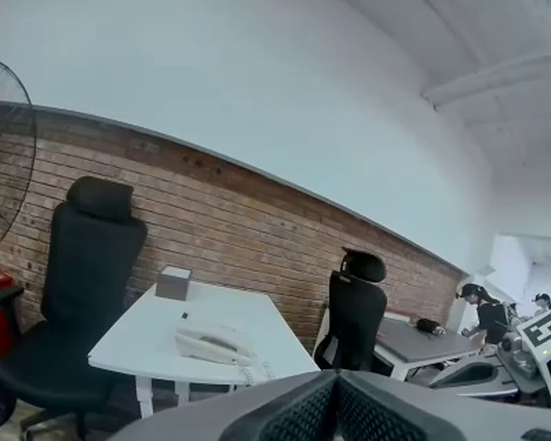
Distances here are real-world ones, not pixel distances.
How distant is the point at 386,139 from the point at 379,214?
23.05 inches

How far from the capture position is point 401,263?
1634 millimetres

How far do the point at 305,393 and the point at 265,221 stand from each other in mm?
1233

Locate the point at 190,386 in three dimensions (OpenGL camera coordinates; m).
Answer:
(-0.272, -0.449, -0.482)

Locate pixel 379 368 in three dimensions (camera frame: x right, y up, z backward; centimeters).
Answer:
(49.9, -74.9, -78.7)

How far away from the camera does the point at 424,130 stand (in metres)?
1.570

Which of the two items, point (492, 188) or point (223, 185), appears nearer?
point (223, 185)

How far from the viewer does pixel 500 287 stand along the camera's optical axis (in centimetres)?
213.1

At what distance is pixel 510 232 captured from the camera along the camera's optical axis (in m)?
1.682

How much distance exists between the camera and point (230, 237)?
1239mm

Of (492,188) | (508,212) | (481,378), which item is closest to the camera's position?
(481,378)

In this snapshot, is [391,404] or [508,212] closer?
[391,404]

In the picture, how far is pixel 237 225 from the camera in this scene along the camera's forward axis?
1252 mm

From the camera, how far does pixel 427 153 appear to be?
5.156 feet

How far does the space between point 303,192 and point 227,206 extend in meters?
0.479

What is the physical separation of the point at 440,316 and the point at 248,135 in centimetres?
280.4

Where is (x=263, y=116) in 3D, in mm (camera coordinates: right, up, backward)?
(-82, 583, -1175)

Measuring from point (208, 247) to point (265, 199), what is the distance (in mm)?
431

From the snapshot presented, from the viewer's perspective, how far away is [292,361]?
1.749 feet

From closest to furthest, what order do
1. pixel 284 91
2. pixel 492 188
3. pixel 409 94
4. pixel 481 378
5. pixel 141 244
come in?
pixel 481 378
pixel 141 244
pixel 284 91
pixel 409 94
pixel 492 188

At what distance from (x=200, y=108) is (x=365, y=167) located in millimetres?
1066

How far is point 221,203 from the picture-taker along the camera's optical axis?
123.2 cm

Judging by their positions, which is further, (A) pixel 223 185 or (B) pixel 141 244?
(A) pixel 223 185
